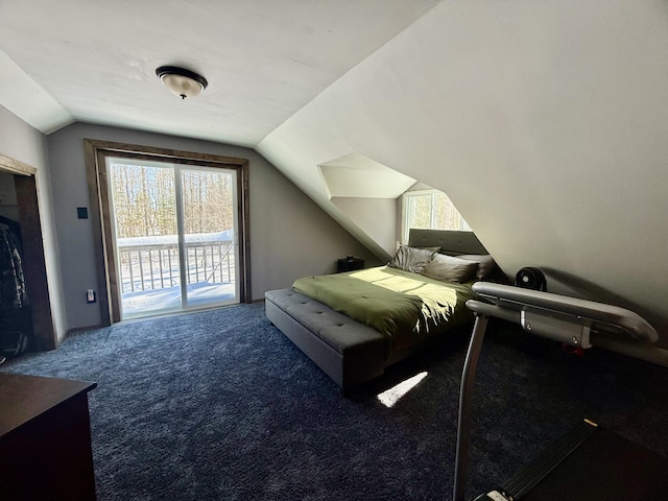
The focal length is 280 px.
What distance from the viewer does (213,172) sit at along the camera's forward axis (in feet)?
12.7

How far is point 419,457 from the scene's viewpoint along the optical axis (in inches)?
61.3

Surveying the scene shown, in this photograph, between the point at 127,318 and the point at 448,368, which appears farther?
the point at 127,318

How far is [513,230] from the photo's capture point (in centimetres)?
238

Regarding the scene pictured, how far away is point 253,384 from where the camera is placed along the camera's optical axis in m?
2.21

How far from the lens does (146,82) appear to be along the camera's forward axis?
2053mm

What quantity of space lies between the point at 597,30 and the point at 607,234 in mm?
1312

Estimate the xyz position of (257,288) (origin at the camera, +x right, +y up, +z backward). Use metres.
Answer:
(-1.19, -0.59, -4.29)

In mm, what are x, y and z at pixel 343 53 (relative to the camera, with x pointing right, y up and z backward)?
(59, 1179, -1664)

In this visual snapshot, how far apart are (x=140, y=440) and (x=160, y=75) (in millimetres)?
2330

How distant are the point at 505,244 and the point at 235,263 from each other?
3.47m

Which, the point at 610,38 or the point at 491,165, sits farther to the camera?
the point at 491,165

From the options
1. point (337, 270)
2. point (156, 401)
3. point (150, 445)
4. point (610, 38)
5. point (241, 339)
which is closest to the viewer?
point (610, 38)

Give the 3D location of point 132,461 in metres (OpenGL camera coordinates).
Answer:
(-1.10, -1.15, -1.51)

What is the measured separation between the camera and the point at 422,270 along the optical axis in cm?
377

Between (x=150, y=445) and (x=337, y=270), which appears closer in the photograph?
(x=150, y=445)

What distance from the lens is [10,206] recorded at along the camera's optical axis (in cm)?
261

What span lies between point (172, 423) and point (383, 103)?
2.58 metres

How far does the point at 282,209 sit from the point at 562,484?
398 centimetres

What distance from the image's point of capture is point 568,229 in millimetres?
1979

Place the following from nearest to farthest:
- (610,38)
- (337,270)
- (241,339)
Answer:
(610,38) < (241,339) < (337,270)

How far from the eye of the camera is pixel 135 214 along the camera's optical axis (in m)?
3.57

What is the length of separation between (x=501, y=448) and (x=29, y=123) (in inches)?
176
